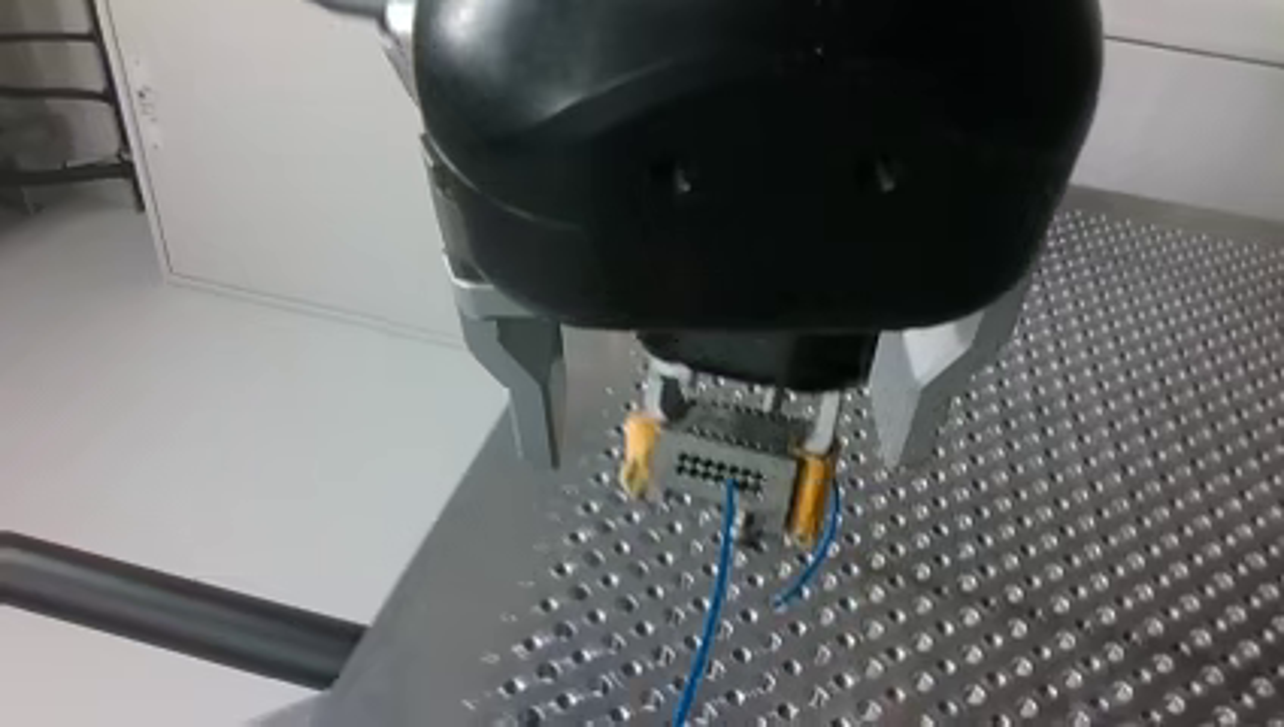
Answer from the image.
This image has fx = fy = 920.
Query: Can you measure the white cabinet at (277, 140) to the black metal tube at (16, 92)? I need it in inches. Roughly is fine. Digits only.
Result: 27
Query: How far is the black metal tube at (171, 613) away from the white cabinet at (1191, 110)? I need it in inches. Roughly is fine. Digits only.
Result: 49
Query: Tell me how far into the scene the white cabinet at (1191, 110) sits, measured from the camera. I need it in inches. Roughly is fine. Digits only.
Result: 45
